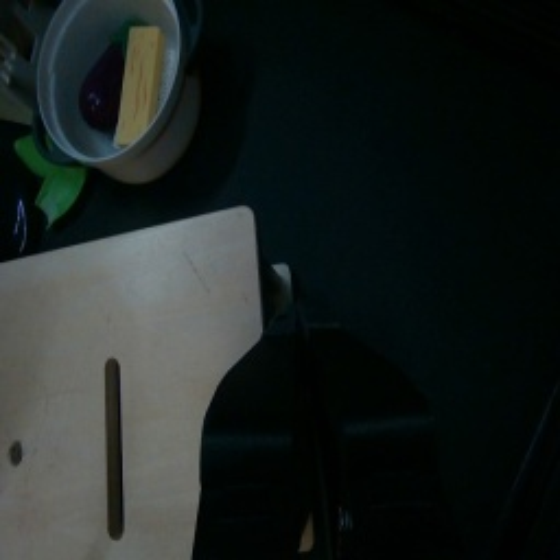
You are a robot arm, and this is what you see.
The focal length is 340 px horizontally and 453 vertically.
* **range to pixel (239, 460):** 7.1 cm.
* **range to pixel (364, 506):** 6.9 cm.
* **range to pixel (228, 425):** 7.3 cm.
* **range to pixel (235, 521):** 6.7 cm.
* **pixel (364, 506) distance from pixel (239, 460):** 2.6 cm.
